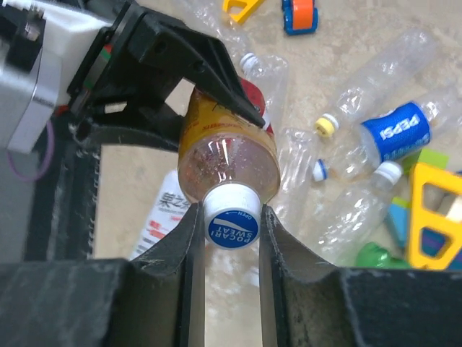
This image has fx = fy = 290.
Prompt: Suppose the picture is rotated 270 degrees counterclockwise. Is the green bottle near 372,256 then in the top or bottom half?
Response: bottom

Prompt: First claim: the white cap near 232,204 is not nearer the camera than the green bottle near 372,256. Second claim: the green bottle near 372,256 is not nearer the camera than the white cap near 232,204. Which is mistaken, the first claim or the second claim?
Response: the first claim

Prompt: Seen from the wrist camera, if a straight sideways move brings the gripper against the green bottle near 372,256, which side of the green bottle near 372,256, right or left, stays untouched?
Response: right

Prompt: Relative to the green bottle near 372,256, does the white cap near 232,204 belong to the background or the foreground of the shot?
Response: the foreground

